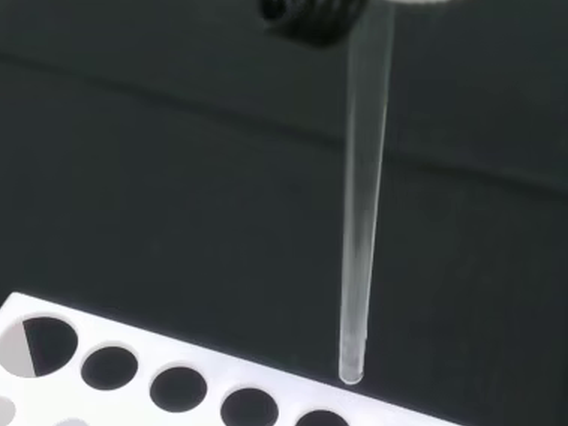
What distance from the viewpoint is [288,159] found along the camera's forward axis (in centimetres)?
58.0

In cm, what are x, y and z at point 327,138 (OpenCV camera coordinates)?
(2.8, -4.9, 59.6)

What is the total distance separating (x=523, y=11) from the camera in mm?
712

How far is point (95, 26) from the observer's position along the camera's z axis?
670 mm

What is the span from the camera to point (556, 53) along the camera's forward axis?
0.68 metres

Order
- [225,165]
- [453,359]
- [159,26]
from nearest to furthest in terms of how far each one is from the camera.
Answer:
[453,359] → [225,165] → [159,26]

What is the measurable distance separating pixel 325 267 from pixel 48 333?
0.602 ft

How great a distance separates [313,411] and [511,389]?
15.4 centimetres

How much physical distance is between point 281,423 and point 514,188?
28.5cm

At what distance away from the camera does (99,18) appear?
0.68m

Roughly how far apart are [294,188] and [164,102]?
0.12 metres

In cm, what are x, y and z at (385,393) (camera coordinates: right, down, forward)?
(5.1, 9.1, 46.4)

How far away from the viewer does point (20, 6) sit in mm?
683

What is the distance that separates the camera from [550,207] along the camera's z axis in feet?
1.84

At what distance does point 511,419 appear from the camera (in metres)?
0.46

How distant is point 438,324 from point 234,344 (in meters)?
0.11

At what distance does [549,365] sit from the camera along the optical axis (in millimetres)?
481

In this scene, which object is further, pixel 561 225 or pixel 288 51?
pixel 288 51

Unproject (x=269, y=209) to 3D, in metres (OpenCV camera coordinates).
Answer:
(-0.009, -0.002, 0.549)

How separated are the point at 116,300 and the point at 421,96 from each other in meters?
0.26

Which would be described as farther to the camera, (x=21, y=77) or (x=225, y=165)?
(x=21, y=77)

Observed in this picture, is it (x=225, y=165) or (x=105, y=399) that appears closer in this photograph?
(x=105, y=399)

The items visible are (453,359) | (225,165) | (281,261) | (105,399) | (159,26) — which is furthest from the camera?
(159,26)
